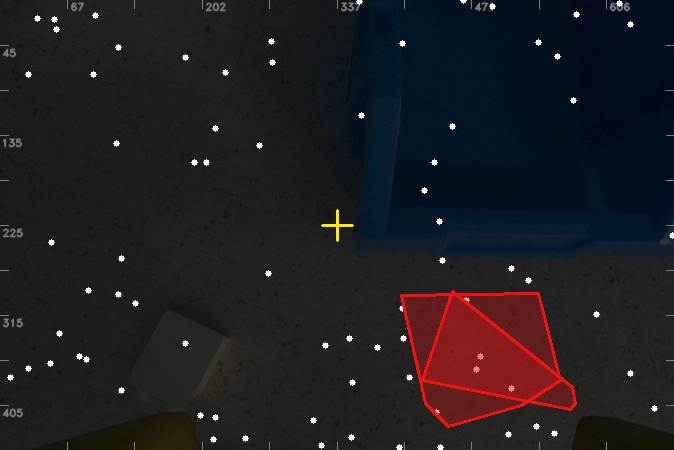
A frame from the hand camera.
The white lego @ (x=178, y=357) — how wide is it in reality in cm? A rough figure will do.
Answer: 3
